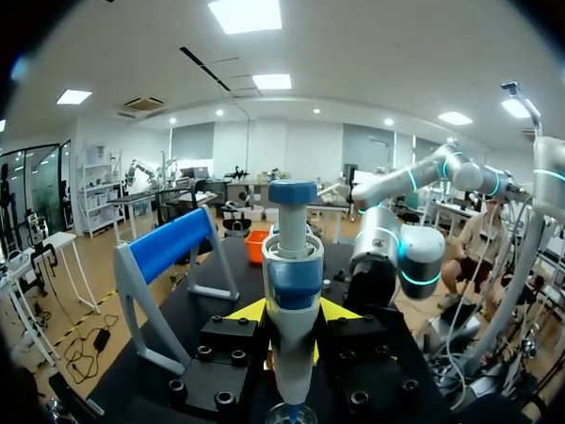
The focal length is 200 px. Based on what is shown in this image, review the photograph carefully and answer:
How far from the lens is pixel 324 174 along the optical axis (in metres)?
5.44

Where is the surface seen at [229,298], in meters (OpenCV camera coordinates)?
(-0.155, 0.245, 0.523)

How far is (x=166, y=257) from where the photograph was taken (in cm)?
30.0

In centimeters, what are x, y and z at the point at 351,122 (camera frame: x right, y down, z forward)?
(187.1, -251.0, 489.0)

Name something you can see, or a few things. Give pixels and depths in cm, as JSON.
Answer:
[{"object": "pipette", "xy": [293, 273], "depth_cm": 8.5}]

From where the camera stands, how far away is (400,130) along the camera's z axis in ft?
15.66

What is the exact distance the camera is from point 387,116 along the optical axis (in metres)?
3.80

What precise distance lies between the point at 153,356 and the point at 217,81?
3584mm

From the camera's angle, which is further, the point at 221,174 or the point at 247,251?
the point at 221,174

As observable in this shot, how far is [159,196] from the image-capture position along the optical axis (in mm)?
1588

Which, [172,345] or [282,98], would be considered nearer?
[172,345]

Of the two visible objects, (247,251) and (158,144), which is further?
(158,144)

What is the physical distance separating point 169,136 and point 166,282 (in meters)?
5.54

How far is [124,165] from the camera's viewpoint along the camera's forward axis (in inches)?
151.04

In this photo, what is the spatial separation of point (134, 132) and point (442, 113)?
24.209 feet

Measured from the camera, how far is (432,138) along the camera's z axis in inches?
181.24

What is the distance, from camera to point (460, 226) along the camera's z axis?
4.01m

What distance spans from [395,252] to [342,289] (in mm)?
320
